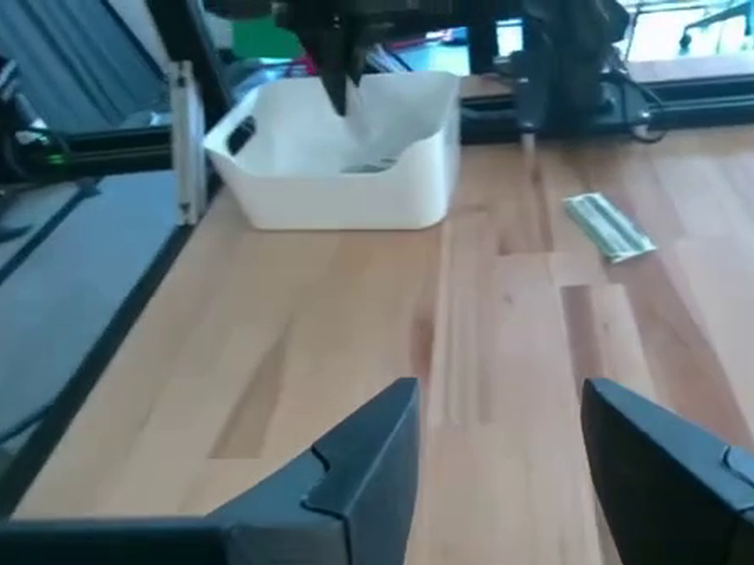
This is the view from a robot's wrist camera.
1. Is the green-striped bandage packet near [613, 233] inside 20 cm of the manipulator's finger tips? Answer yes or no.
no
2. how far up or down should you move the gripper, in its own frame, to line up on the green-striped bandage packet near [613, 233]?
4.1 cm down
